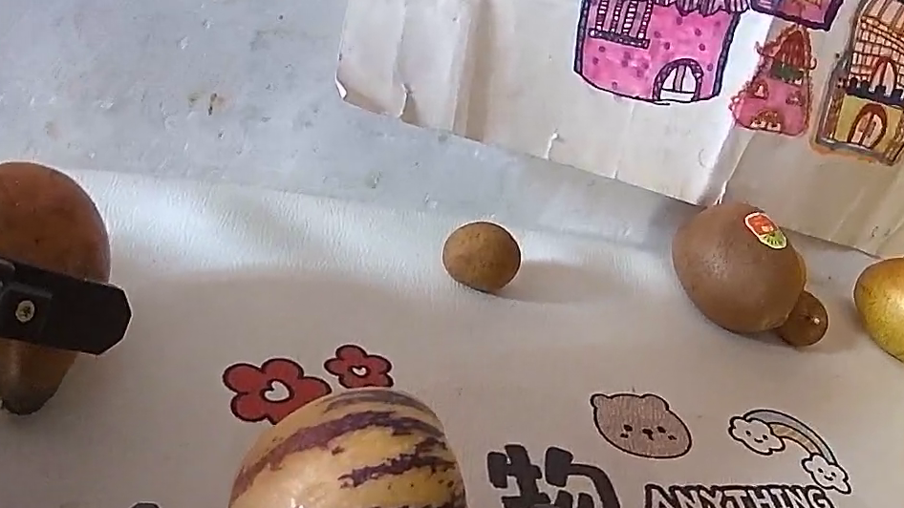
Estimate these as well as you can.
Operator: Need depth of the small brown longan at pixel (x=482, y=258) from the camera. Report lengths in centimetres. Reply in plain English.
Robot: Measured from the camera, the small brown longan at pixel (x=482, y=258) is 26.7 cm away.
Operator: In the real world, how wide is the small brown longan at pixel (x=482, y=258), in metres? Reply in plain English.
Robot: The real width of the small brown longan at pixel (x=482, y=258) is roughly 0.030 m.
